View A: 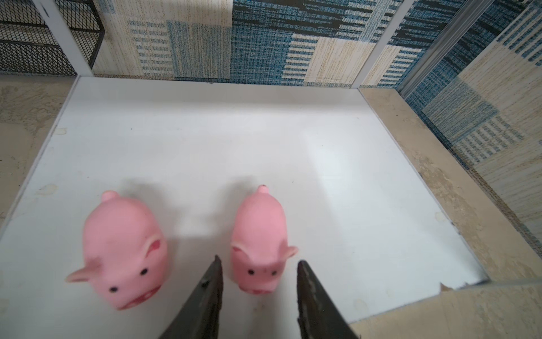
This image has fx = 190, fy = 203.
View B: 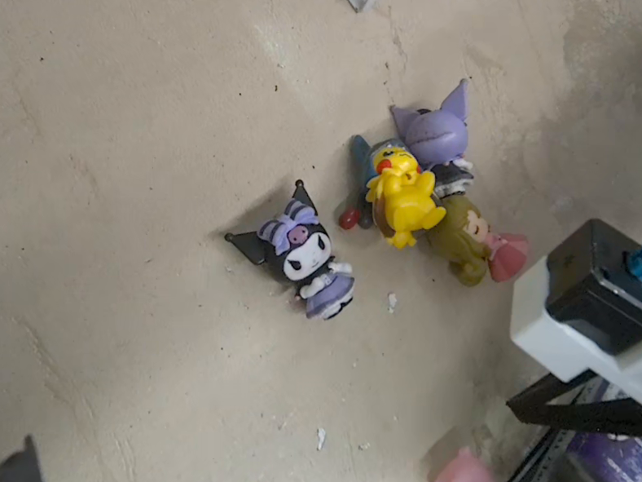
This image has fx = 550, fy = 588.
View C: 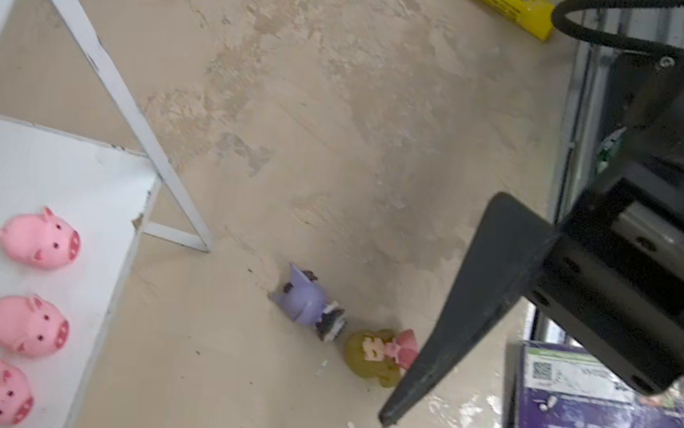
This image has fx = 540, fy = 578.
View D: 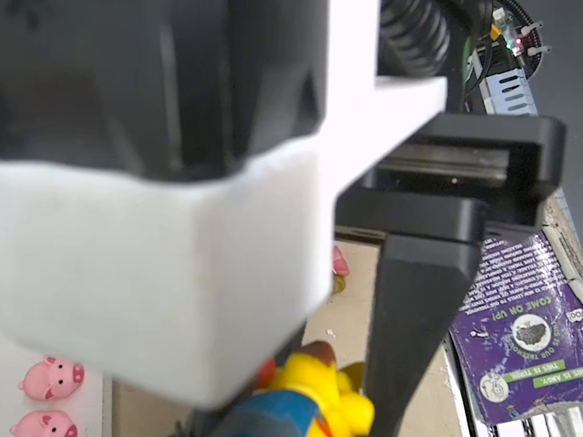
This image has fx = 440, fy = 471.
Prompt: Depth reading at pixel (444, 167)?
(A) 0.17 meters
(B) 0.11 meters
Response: (B) 0.11 meters

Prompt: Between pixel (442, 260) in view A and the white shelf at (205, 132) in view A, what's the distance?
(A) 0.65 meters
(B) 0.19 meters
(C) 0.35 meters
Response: (B) 0.19 meters

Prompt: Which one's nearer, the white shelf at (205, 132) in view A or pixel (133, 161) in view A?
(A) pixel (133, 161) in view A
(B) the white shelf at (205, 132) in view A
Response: (A) pixel (133, 161) in view A

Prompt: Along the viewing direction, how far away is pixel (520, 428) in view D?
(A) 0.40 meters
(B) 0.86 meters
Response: (A) 0.40 meters

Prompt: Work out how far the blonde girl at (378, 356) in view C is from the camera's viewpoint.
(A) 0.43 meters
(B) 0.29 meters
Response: (A) 0.43 meters

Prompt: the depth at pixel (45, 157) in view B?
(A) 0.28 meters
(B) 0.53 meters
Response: (A) 0.28 meters

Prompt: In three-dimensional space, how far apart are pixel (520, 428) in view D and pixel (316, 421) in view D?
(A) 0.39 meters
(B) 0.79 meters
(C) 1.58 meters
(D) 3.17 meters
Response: (A) 0.39 meters

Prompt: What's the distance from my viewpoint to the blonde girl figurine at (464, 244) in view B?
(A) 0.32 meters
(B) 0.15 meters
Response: (A) 0.32 meters

